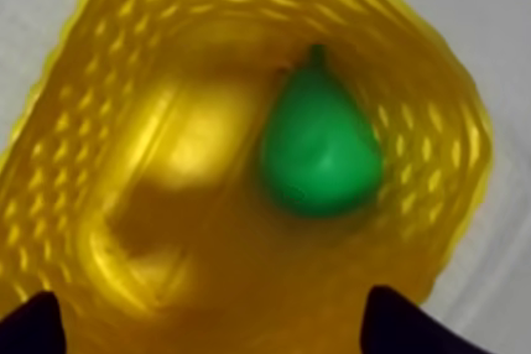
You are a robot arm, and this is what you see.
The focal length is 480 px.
Input: How far is the pear from where the picture was taken?
Output: about 23.6cm
Input: How wide should I open the fingers to get around the pear?
Output: about 6.4cm
